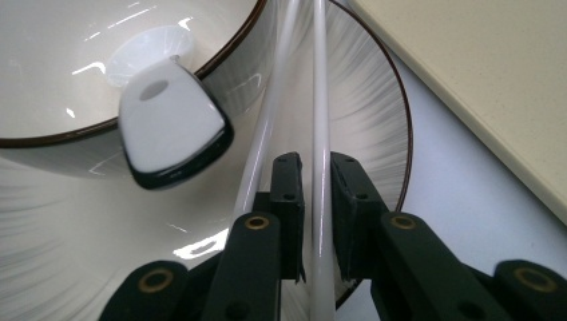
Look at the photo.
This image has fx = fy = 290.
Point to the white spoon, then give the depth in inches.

(170, 131), 1.8 in

